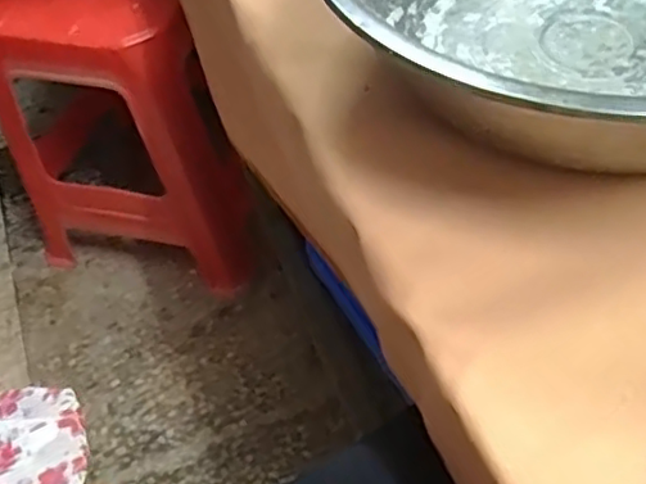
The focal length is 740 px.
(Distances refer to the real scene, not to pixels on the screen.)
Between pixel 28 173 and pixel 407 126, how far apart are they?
2.856 ft

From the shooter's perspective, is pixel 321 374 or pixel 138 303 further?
pixel 138 303

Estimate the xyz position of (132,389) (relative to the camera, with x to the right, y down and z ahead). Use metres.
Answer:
(-0.283, 0.218, 1.173)

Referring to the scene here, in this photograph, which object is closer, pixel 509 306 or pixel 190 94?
pixel 509 306

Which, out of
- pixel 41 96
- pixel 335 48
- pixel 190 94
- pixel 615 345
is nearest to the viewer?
pixel 615 345

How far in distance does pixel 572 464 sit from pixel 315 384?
0.85 m

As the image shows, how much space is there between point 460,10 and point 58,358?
93.7 centimetres

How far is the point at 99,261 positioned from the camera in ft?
4.36

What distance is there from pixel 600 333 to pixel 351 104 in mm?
210

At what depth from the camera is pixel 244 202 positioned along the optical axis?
3.982 feet

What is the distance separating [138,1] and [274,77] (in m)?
0.56

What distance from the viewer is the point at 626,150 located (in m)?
0.34

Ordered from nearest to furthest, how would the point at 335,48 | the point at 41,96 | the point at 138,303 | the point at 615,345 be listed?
the point at 615,345 → the point at 335,48 → the point at 138,303 → the point at 41,96

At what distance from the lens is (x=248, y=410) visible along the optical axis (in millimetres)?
1122

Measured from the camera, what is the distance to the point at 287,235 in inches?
48.51

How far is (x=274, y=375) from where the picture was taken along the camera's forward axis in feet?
3.81

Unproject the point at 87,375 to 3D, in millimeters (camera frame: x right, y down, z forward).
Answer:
(-356, 200, 1196)

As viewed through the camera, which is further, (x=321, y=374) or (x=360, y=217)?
(x=321, y=374)

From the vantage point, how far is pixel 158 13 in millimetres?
932

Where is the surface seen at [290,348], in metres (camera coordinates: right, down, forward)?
(-0.047, 0.162, 1.176)

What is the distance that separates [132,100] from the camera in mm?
1012

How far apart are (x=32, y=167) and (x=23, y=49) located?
234 mm

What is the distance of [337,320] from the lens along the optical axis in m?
1.16
